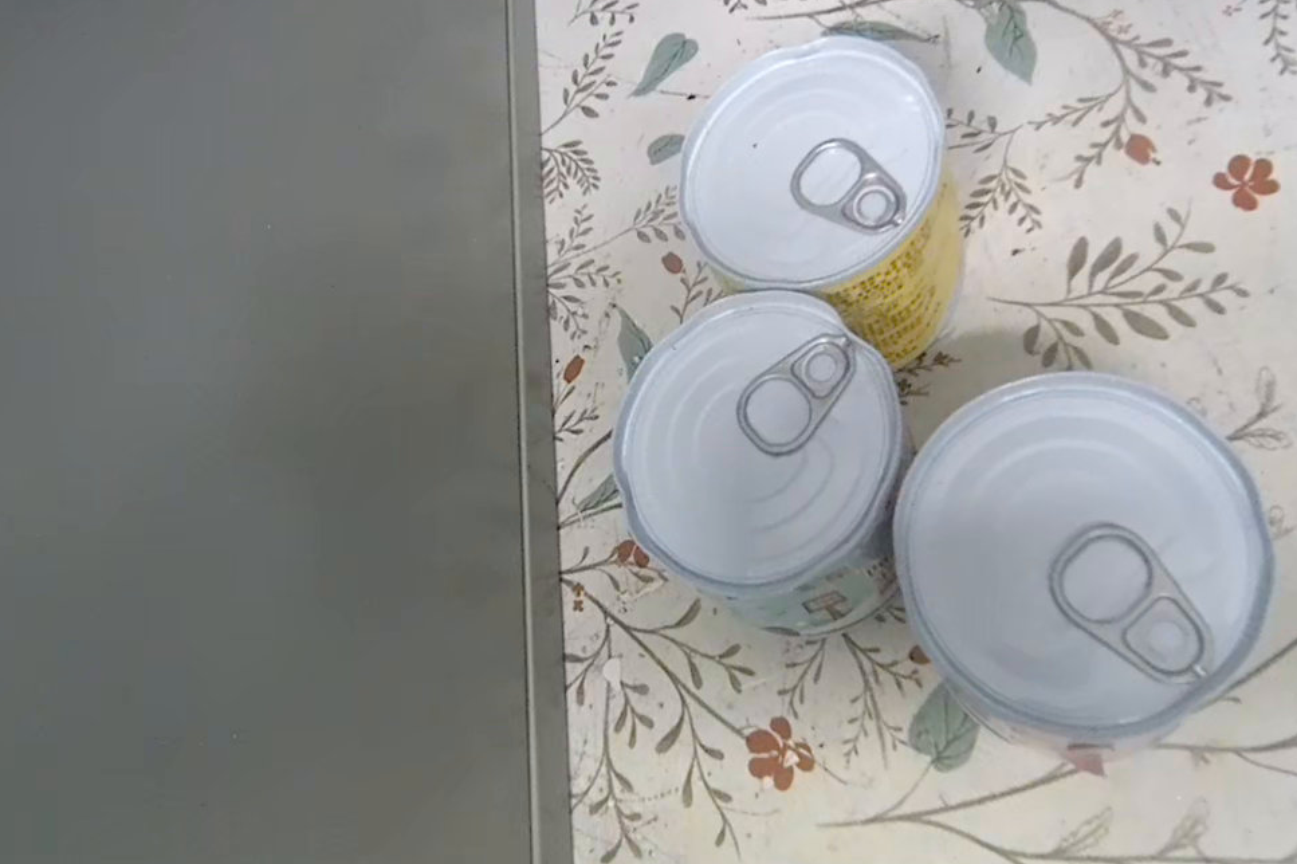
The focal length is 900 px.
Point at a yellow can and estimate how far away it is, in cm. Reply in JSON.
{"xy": [820, 203], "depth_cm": 24.3}
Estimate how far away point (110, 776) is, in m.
0.146
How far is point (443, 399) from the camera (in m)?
0.265
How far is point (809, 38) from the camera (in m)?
0.340
